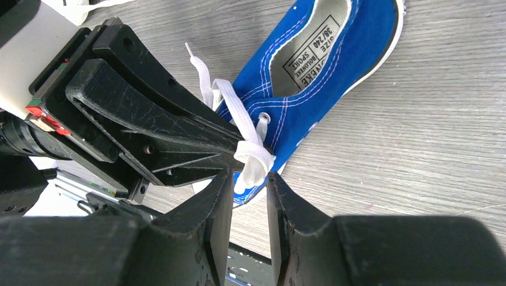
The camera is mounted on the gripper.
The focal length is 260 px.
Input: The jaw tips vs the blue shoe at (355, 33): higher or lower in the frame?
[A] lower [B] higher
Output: A
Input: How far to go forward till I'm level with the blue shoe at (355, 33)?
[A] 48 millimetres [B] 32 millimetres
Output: B
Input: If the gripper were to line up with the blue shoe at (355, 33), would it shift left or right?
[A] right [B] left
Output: A
